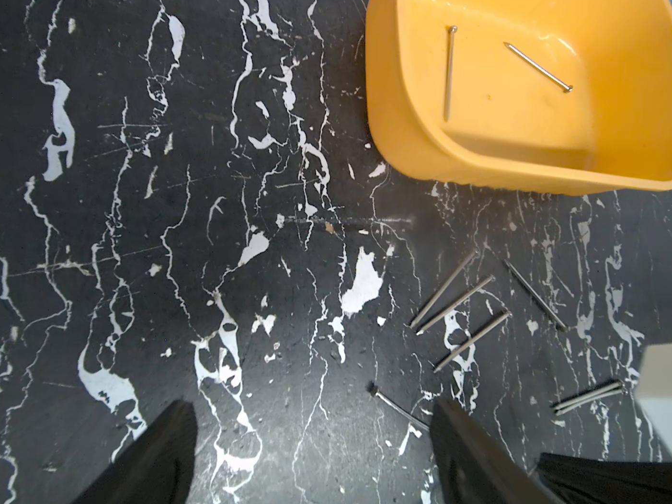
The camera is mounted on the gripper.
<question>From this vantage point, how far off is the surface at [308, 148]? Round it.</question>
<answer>8in</answer>
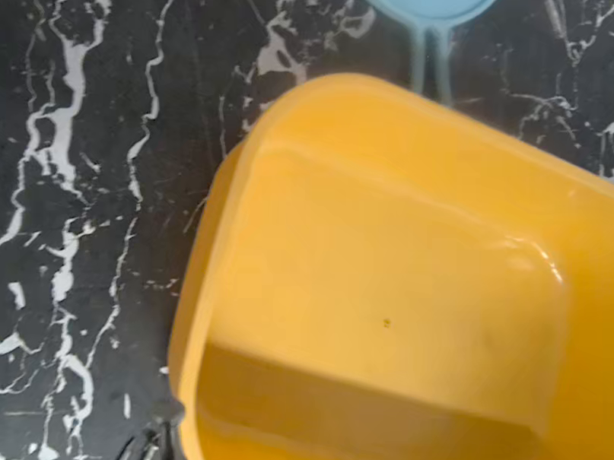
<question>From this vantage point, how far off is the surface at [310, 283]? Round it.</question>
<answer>10in</answer>
